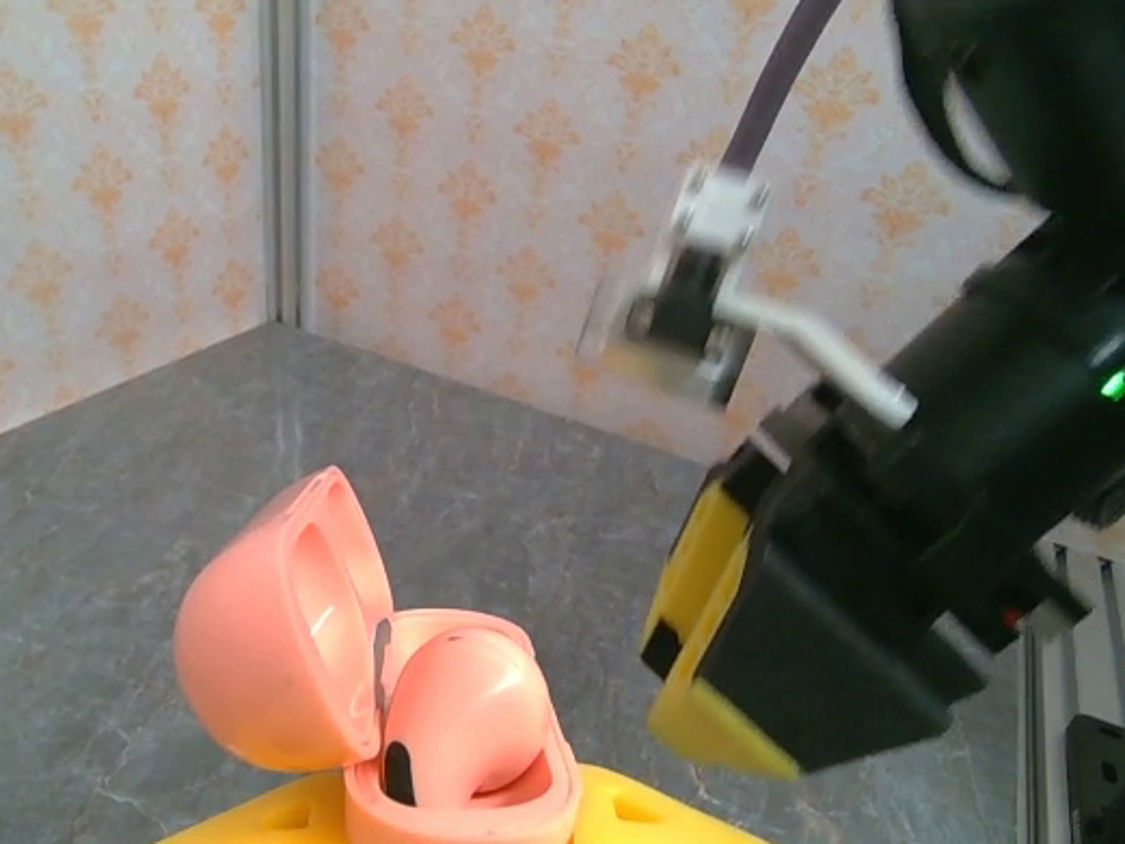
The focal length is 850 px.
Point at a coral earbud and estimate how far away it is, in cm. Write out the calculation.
Pixel: (469, 704)
Endpoints: (387, 718), (549, 718)
Span in pixels = 549 - 387 = 162 px
Physical span ~ 1.5 cm
Distance = focal length * physical span / span in pixels = 850 * 1.5 / 162 = 7.9 cm
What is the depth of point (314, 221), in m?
0.872
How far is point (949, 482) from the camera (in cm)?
17.5
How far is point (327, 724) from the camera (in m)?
0.072
